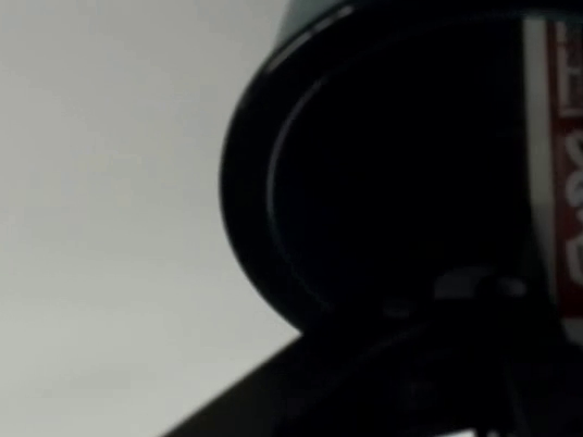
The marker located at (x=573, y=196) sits 14.2 cm from the camera.
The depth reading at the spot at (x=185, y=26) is 23.1 cm.
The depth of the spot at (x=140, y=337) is 32.9 cm.
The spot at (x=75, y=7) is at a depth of 23.1 cm.
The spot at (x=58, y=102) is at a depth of 25.5 cm.
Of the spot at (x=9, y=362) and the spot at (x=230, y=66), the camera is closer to the spot at (x=230, y=66).
